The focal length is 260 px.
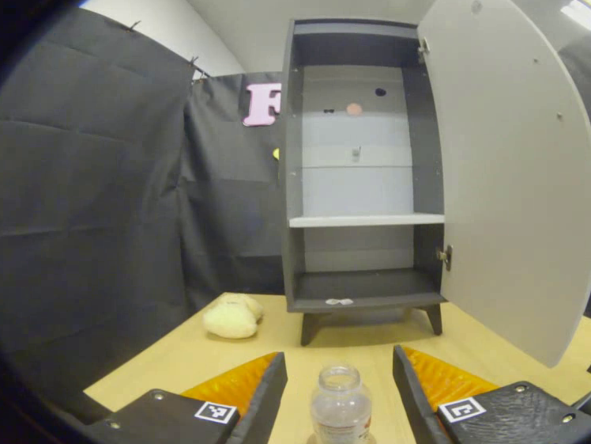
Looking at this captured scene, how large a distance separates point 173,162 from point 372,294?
1247 millimetres

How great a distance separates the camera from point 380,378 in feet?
1.32

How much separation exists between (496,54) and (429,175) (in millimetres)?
431

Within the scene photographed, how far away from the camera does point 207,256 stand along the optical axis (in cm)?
119.2

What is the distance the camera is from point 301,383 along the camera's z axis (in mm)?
420

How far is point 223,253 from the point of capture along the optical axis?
118.9 centimetres

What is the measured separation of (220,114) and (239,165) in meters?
0.43

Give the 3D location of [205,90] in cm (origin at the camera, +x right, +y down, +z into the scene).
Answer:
(-61.9, -95.7, 137.4)

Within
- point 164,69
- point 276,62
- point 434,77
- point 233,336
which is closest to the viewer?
point 434,77

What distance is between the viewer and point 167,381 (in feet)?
1.28

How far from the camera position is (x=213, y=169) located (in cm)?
125.5

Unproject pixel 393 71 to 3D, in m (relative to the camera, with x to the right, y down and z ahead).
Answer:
(0.350, -0.650, 0.744)

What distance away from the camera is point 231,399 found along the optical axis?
91 millimetres

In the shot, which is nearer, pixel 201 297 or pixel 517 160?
pixel 517 160

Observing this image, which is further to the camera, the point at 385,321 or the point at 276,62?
the point at 276,62

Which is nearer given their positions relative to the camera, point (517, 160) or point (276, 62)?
point (517, 160)

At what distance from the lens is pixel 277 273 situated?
1186 millimetres

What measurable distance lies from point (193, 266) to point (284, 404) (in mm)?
983

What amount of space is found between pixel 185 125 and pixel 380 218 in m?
1.35

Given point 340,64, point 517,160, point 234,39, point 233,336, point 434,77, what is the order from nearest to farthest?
point 517,160 → point 434,77 → point 233,336 → point 340,64 → point 234,39

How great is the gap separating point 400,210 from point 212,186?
0.87m

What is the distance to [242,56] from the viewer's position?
9.416ft

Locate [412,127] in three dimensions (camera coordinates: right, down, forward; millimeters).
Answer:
(377, -357, 718)
